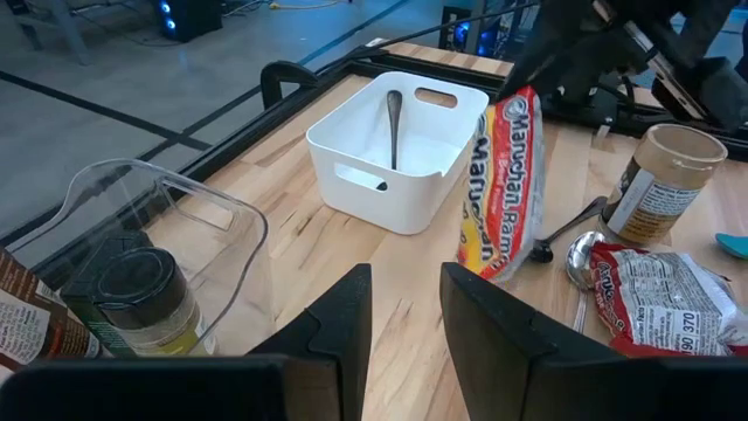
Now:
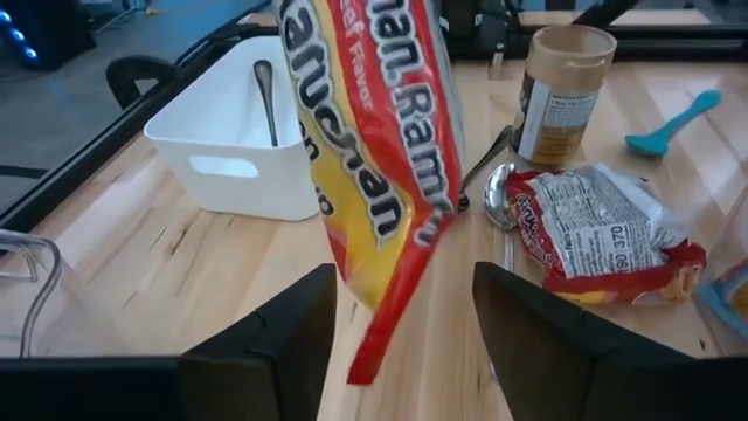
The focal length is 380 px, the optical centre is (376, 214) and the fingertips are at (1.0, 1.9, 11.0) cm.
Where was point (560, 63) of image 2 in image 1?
[668, 159]
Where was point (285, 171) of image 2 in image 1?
[402, 193]
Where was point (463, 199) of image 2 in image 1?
[548, 252]
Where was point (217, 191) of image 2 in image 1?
[346, 194]
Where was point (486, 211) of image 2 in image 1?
[567, 268]
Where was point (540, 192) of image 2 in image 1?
[622, 265]
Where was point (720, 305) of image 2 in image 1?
out of view
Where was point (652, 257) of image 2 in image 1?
[717, 349]
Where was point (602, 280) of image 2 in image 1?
[664, 352]
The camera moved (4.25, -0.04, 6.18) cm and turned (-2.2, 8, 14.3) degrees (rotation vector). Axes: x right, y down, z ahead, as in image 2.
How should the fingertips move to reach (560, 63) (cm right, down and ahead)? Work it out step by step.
Match in image 1: (668, 159)
Lens distortion: small
Without the rotation = (668, 159) rotated by (2.2, -8, -14.3) degrees = (572, 91)
Disparity in y = 91 - 63 = 28 px
Pixels from centre = 91 - 214 = -123 px
Depth = (focal length * move down - pixels from centre * move ahead) / disparity = (380 * (-0.04) - (-123) * 6.18) / 28 = (-15.2 - (-760.14)) / 28 = 744.94 / 28 = 26.6 cm
Right of the camera ~ 13.0 cm
Down from the camera ~ -10.7 cm
Offset = (right, down, depth) - fingertips = (13.0, -10.7, 26.6) - (1.0, 1.9, 11.0) = (12.0, -12.6, 15.6) cm
Would the fingertips close on that exact spot? no
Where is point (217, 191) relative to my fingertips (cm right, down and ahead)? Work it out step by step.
Match in image 1: (346, 194)
Lens distortion: small
Without the rotation = (346, 194) rotated by (2.2, -8, -14.3) degrees = (286, 194)
Disparity in x = 286 - 217 = 69 px
Pixels from centre = 286 - 376 = -90 px
Depth = (focal length * move right - pixels from centre * move ahead) / disparity = (380 * 4.25 - (-90) * 6.18) / 69 = (1615 - (-556.2)) / 69 = 2171.2 / 69 = 31.5 cm
Right of the camera = (x - centre x) * depth / focal length = (217 - 376) * 31.5 / 380 = -13.2 cm
Down from the camera = (y - centre y) * depth / focal length = (191 - 214) * 31.5 / 380 = -1.9 cm
Offset = (right, down, depth) - fingertips = (-13.2, -1.9, 31.5) - (1.0, 1.9, 11.0) = (-14.2, -3.8, 20.5) cm
Would the fingertips close on that exact spot? no
